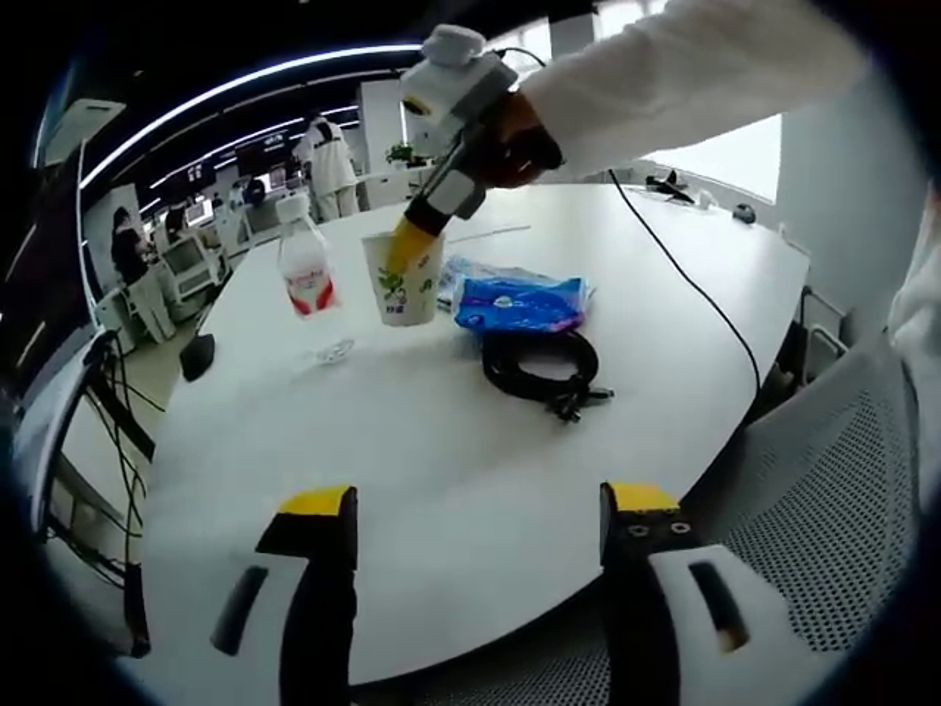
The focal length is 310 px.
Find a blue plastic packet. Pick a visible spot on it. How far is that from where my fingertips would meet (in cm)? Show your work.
Where the fingertips would meet: pixel (474, 470), depth ~ 12.4 cm
Blue plastic packet: pixel (488, 305), depth ~ 32.1 cm
Forward = object depth - fingertip depth = 32.1 - 12.4 = 19.7 cm
Right of the fingertips ~ 1.2 cm
Down from the fingertips ~ -9.8 cm
Straight-line distance = sqrt(forward**2 + right**2 + down**2) = sqrt(19.7**2 + 1.2**2 + (-9.8)**2) = 22.0 cm
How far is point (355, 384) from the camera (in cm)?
28.1
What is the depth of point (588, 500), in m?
0.180
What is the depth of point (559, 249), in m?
0.541
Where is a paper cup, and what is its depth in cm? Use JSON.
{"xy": [406, 297], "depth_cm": 25.0}
